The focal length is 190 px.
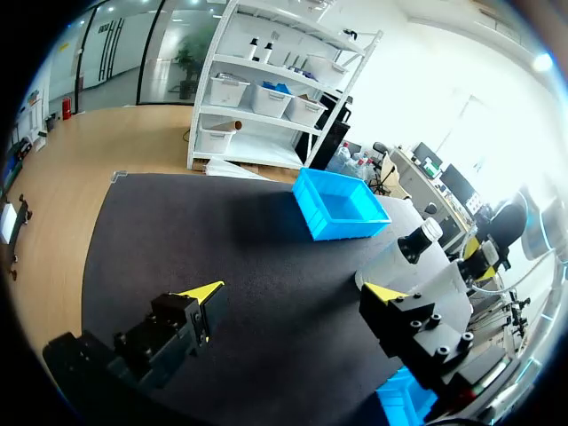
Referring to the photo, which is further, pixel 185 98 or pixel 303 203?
pixel 185 98

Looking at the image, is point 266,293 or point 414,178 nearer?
point 266,293

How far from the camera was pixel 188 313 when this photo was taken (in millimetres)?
58

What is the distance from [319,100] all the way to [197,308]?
2045 millimetres

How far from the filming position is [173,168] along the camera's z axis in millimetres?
1393

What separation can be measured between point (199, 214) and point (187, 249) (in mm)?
80

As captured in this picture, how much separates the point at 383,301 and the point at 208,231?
0.30m

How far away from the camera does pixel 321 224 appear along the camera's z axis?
0.37 meters

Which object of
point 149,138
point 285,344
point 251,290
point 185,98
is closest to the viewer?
point 285,344

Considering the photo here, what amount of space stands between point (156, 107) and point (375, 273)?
3.34 m

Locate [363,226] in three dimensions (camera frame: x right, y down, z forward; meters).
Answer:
(0.167, 0.024, 0.418)

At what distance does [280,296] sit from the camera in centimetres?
28.1

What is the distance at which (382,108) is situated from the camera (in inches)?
77.32

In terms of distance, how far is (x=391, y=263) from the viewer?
0.29 metres

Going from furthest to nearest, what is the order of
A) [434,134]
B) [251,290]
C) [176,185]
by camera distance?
[434,134] → [176,185] → [251,290]

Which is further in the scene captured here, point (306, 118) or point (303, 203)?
point (306, 118)

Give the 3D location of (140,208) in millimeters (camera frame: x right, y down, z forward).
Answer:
(-285, -16, 266)

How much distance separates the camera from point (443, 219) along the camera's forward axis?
195.3cm

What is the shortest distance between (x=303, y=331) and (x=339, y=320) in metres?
0.07

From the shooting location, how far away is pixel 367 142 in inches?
92.24

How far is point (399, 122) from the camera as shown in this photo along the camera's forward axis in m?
2.14

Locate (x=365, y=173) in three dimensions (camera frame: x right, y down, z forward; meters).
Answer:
(0.759, -0.449, 1.811)

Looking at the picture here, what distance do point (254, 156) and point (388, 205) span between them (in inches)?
50.19
